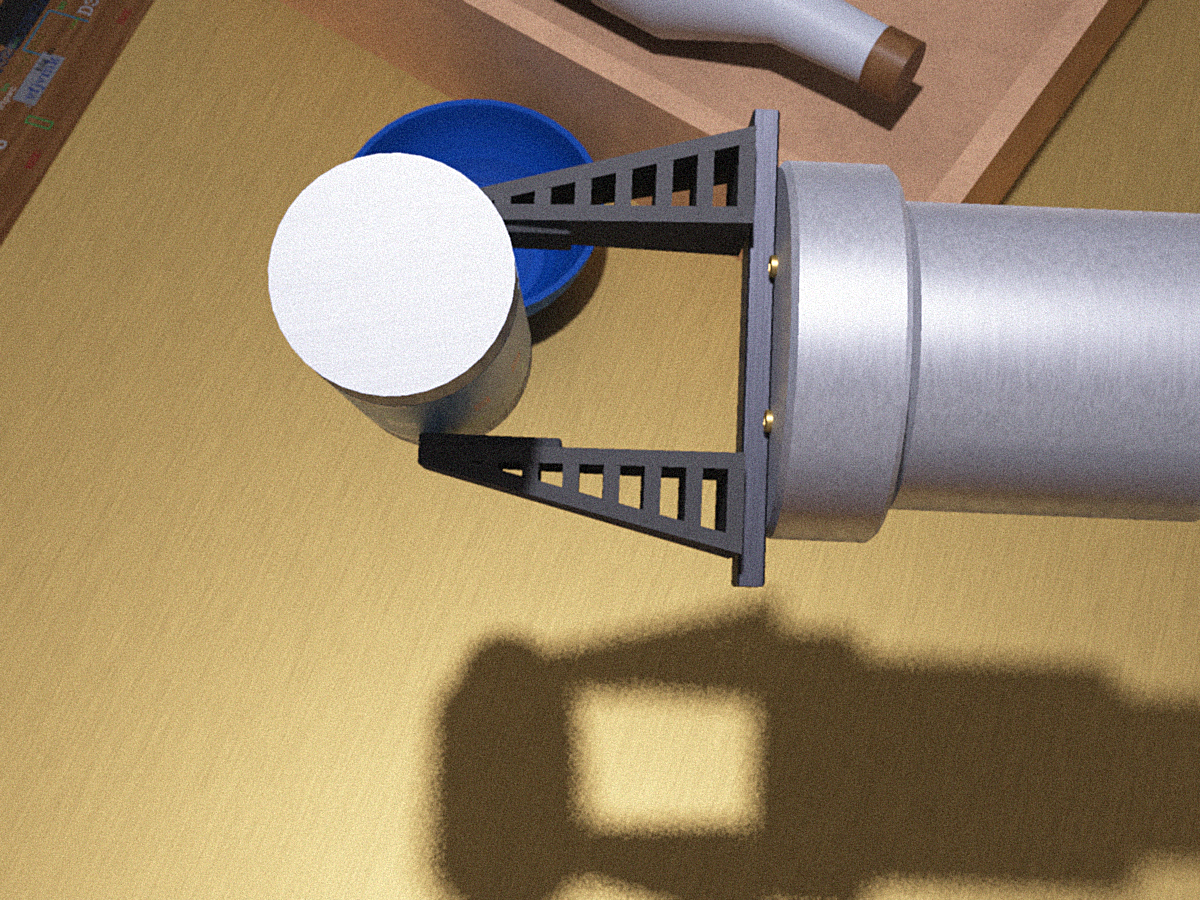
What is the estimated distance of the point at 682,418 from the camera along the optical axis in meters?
0.709

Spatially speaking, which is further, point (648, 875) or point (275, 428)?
point (275, 428)

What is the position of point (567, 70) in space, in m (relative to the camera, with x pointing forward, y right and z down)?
(0.713, -0.014, -0.164)

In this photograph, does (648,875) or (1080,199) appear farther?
(1080,199)

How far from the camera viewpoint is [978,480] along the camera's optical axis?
1.139 ft

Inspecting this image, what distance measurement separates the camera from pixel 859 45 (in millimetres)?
737

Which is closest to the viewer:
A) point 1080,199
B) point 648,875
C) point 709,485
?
point 648,875

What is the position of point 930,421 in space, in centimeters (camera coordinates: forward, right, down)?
(33.8, 6.8, -0.6)

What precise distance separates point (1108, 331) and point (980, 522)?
1.183 feet

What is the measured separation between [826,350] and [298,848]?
37.8 centimetres

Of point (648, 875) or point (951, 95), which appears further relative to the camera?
point (951, 95)

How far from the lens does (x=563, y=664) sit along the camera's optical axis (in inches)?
25.90

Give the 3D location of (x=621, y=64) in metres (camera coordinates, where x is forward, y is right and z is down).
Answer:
(0.703, 0.009, -0.164)

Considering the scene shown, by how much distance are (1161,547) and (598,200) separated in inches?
15.47

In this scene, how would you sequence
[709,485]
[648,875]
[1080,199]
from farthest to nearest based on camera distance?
[1080,199] > [709,485] > [648,875]

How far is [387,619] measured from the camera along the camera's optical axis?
26.25 inches

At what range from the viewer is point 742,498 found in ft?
1.143

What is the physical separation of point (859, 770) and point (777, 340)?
12.93 inches

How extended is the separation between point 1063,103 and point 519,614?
352mm

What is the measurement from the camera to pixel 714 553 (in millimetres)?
375

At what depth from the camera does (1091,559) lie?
0.679m

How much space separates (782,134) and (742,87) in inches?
1.31

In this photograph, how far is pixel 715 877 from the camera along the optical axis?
619mm
